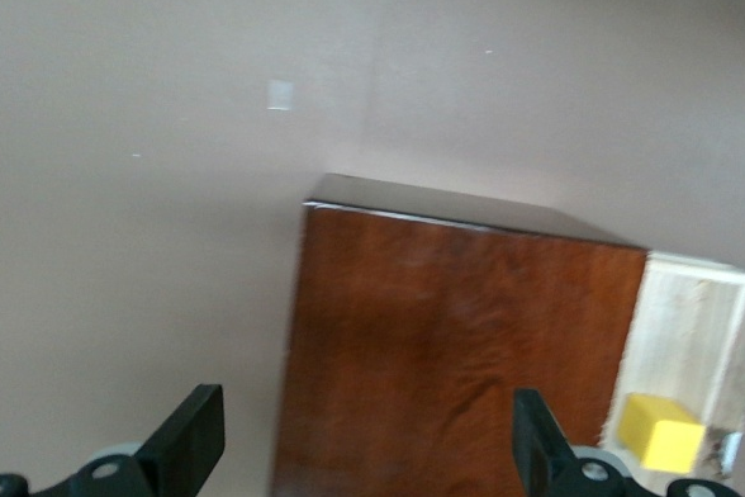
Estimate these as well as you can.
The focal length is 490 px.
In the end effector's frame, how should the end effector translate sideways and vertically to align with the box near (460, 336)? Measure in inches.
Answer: right by 2, then down by 2
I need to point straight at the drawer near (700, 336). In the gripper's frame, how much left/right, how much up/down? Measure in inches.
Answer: right by 12, then down by 3
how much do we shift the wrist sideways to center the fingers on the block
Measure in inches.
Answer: right by 10
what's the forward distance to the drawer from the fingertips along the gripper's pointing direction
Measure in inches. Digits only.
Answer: 12
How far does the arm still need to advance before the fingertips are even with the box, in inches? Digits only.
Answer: 8
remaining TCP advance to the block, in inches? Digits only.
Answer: 10
